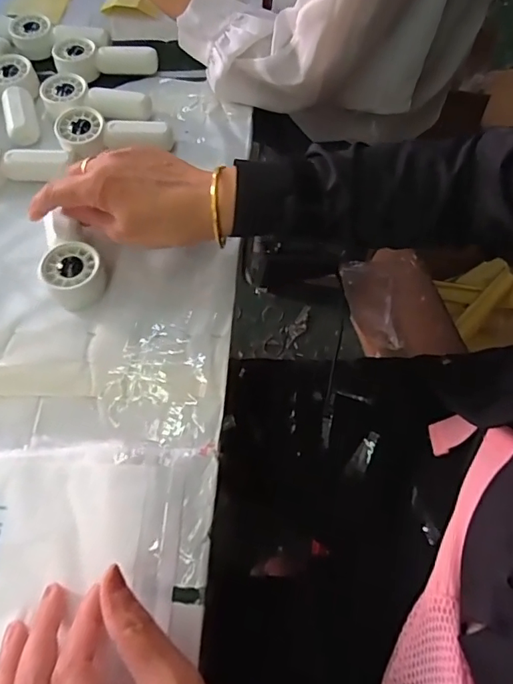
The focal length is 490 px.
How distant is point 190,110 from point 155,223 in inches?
8.27

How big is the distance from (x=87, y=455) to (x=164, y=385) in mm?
68

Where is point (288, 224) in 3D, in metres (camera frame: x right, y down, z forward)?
(0.024, -0.091, 0.358)

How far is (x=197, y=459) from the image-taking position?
376 millimetres

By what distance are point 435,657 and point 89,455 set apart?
25.4 cm

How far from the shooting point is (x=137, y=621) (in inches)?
12.31

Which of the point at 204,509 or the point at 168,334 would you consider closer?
the point at 204,509

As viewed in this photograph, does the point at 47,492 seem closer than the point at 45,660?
No

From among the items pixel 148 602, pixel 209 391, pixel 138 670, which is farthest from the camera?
pixel 209 391

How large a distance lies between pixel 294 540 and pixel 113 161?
395 mm

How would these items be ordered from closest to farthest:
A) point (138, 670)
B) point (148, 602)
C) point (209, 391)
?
point (138, 670) < point (148, 602) < point (209, 391)

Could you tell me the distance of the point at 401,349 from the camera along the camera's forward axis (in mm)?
864

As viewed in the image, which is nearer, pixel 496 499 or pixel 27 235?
pixel 496 499

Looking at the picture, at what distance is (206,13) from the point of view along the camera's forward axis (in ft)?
1.478

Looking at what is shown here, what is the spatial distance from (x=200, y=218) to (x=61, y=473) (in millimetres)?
198

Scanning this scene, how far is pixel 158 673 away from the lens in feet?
0.996

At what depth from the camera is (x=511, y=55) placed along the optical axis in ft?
4.991

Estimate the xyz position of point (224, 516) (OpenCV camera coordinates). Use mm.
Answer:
(-30, 153, 539)

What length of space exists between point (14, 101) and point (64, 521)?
0.380 m

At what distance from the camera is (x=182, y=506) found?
0.367m

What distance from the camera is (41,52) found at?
0.508 m

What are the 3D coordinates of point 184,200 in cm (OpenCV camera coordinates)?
(-5.4, -10.8, 35.4)

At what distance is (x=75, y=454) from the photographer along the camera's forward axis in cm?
37.5
